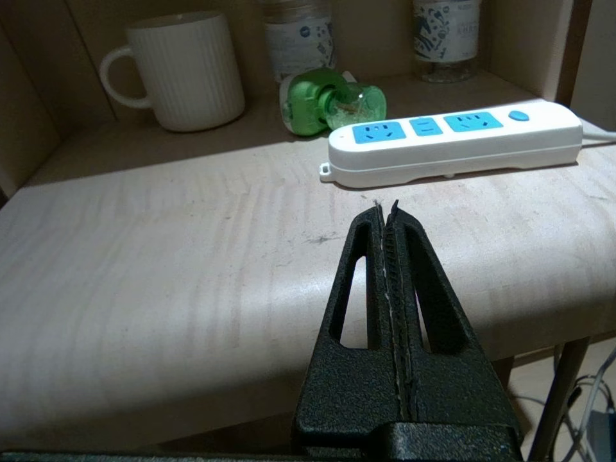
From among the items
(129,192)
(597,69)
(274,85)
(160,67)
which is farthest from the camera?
(597,69)

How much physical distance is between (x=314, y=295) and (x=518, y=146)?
16.5 cm

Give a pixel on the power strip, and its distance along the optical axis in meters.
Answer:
(455, 143), 0.260 meters

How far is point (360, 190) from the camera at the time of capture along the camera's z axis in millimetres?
280

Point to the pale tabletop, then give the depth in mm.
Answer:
(129, 256), 257 mm

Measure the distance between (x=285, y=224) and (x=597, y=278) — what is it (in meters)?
0.18

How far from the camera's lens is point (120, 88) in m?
0.41

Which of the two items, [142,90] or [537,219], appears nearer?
[537,219]

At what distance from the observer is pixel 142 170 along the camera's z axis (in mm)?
349

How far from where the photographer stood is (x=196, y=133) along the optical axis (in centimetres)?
40.5

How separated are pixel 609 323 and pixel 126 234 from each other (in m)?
0.30

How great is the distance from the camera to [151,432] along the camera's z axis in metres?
0.22

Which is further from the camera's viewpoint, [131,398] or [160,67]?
[160,67]

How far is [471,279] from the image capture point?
210 millimetres

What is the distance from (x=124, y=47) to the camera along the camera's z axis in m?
0.38

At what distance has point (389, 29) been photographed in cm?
45.4

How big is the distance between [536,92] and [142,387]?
0.39 metres

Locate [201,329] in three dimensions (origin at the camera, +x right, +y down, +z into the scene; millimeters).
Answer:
(-52, 49, 210)

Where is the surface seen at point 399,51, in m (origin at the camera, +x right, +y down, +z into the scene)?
(0.104, -0.204, 0.467)
